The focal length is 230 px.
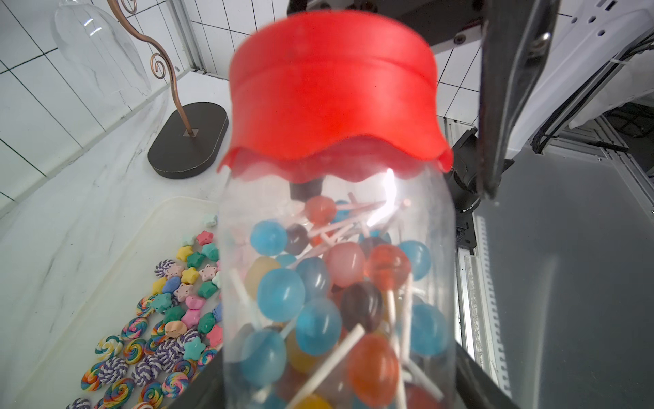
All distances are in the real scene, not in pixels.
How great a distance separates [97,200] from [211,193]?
0.589ft

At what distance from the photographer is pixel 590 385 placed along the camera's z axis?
0.325 metres

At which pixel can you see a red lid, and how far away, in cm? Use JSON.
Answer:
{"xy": [333, 95], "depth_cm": 5.0}

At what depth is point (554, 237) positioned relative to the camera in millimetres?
466

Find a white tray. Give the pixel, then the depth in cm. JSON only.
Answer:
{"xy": [140, 274], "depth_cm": 33.4}

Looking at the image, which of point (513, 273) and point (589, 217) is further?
point (589, 217)

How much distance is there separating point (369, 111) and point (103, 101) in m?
0.701

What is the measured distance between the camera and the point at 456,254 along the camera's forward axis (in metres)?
0.418

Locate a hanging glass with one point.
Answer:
(98, 53)

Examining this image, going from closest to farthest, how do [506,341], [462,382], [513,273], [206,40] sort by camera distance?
[462,382], [506,341], [513,273], [206,40]

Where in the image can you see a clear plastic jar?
[336,283]

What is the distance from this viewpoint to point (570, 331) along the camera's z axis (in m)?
0.365

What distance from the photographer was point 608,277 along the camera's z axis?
428mm

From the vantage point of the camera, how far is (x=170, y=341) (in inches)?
11.33

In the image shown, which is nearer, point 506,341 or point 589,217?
point 506,341

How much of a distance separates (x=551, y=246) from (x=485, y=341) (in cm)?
25.4

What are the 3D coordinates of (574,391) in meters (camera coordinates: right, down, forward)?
(0.329, 0.243, 0.319)

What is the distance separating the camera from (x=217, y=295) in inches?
13.00

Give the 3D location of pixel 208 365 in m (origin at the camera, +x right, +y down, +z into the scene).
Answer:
(-0.039, 0.044, 0.068)

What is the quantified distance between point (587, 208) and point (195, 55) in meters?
1.093

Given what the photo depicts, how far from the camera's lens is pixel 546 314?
0.377m
